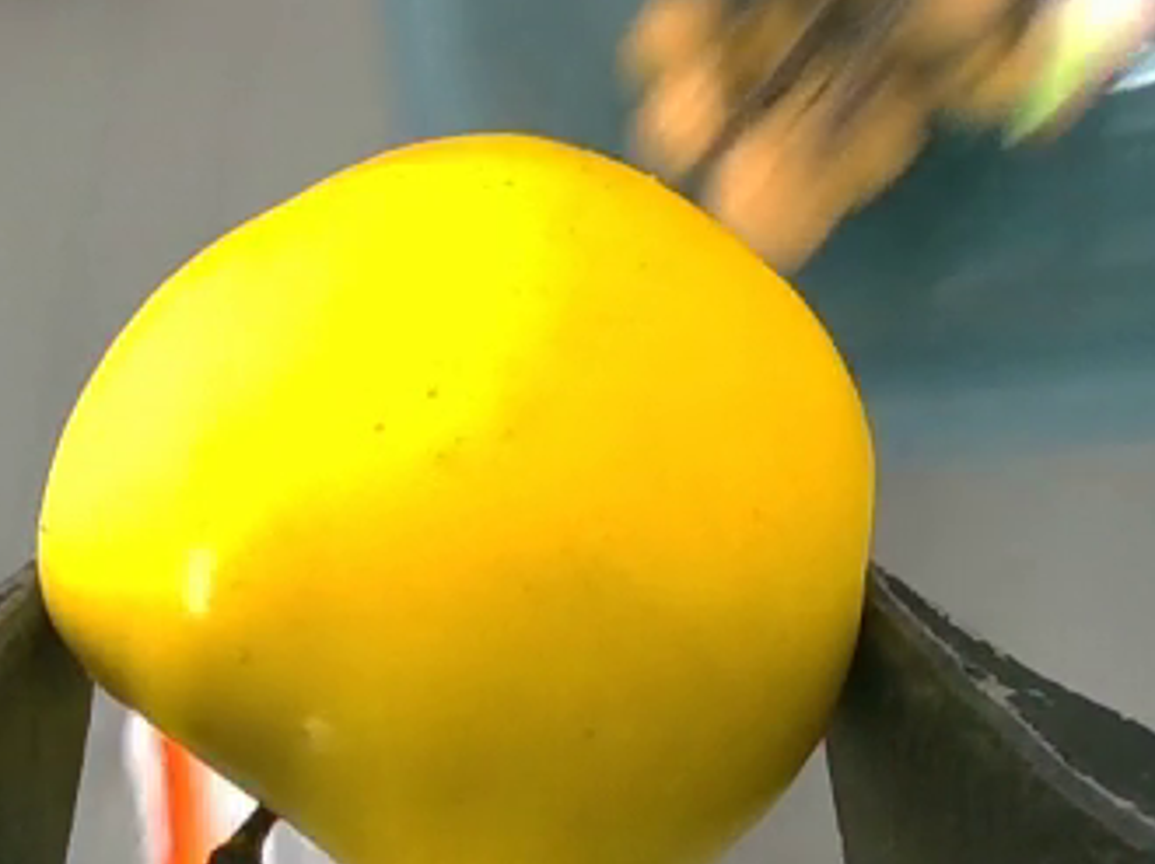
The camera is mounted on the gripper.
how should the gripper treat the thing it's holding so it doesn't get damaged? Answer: Grip gently, don't squeeze hard
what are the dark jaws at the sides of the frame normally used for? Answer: They're used to grasp and hold objects.
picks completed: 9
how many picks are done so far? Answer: 9 picks have been completed so far.
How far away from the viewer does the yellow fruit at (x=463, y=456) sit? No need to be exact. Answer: 11 centimeters
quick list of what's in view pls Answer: yellow fruit-like object, dark gripper fingers, blurry tan items, blue-green surface, orange and white item
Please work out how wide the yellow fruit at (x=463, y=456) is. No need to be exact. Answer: 7 centimeters
